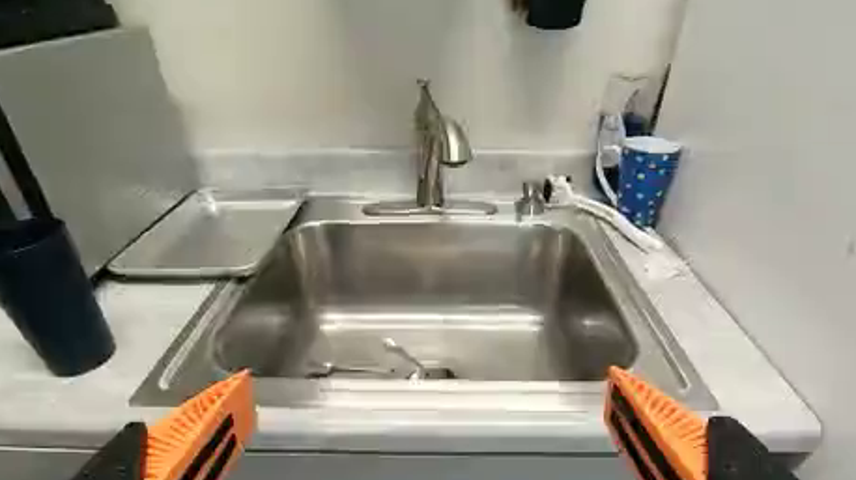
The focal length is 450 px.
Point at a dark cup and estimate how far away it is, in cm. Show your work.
Position in the image: (43, 303)
Endpoints: (8, 226), (81, 373)
Span in the image = √((81 − 8)² + (373 − 226)²) = 164 px
True span ≈ 17.7 cm
Depth = focal length × true span / span in the image = 450 × 17.7 / 164 = 48.6 cm
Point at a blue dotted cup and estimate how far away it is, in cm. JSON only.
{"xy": [649, 182], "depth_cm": 74.3}
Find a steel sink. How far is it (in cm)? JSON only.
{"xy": [449, 310], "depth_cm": 90.2}
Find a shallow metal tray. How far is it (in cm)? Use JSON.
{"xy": [206, 234], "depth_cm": 79.6}
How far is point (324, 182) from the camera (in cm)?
93.1
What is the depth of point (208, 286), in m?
0.660
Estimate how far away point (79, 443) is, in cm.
46.9
